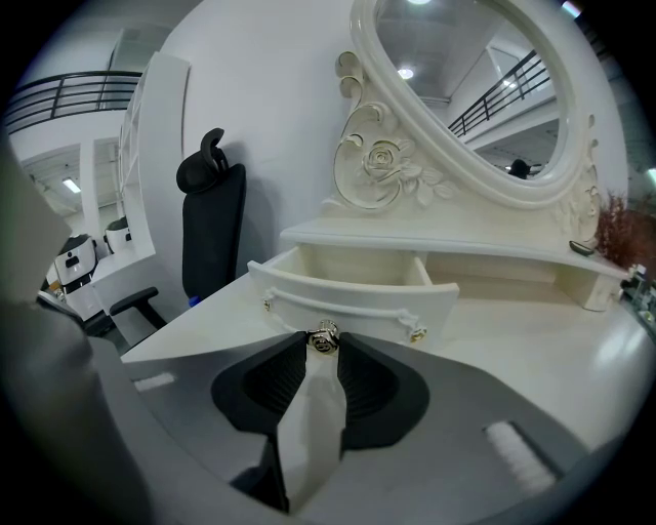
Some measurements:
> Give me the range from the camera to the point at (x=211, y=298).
about 21.7 centimetres
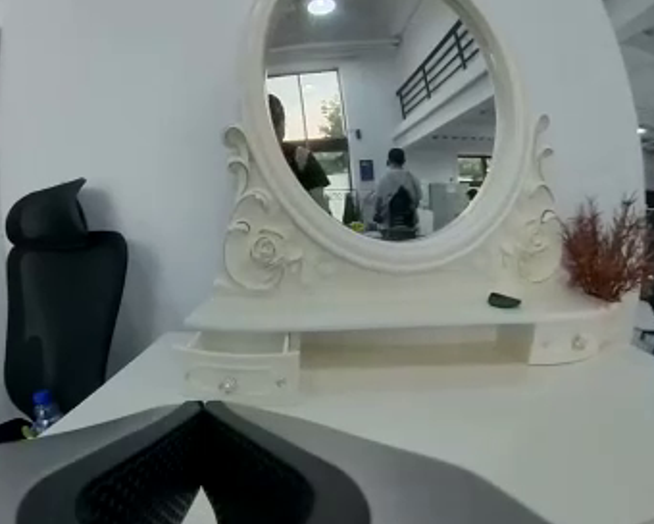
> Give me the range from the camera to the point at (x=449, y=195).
about 57.9 centimetres
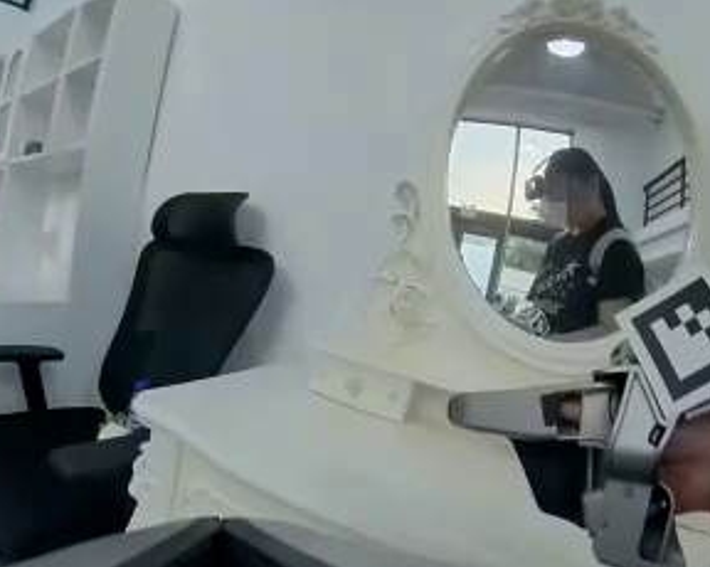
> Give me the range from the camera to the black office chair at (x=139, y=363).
about 84.8 centimetres
